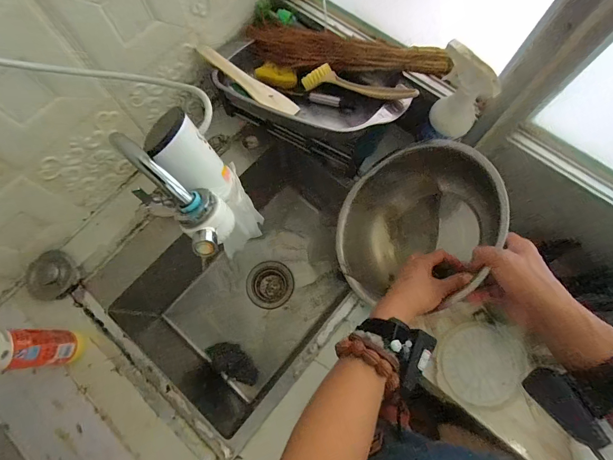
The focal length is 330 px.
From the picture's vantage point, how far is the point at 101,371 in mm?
551

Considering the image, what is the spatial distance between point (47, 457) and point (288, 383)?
15.22 inches

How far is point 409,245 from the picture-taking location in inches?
22.22

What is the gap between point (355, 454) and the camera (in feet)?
1.006

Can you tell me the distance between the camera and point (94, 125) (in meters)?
0.531

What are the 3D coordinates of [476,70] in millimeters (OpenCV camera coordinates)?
(224, -210, 437)

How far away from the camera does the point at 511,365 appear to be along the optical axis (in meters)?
0.814

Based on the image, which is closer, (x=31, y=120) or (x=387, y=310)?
(x=387, y=310)

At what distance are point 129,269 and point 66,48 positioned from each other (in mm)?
360

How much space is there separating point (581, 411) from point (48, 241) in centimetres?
79.9

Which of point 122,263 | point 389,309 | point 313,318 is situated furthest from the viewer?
point 313,318

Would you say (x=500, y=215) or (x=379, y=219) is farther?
(x=379, y=219)

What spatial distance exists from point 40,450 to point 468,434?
39.53 inches

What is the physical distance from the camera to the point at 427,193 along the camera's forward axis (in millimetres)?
569

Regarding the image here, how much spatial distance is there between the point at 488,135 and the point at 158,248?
62.0 centimetres

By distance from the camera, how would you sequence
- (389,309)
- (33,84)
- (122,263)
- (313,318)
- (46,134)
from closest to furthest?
(389,309) → (33,84) → (46,134) → (122,263) → (313,318)

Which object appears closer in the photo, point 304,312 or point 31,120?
point 31,120

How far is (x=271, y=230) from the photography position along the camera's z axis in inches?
32.35

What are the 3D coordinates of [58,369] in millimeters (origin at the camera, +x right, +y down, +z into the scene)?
(-414, 233, 552)

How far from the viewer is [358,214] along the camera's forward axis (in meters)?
0.584

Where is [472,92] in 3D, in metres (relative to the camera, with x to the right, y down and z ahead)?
(0.231, -0.192, 0.460)

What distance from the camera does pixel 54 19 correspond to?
39.5 cm

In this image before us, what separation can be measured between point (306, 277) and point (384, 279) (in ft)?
0.942
